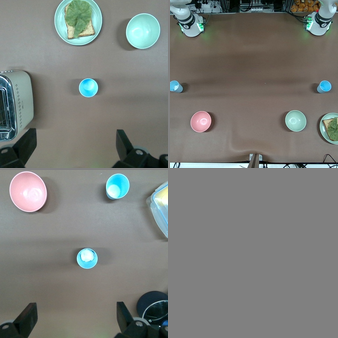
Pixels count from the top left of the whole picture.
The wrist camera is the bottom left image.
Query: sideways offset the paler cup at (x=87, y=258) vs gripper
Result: Right 1.9 cm.
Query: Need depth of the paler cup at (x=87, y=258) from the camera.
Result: Approx. 55.7 cm.
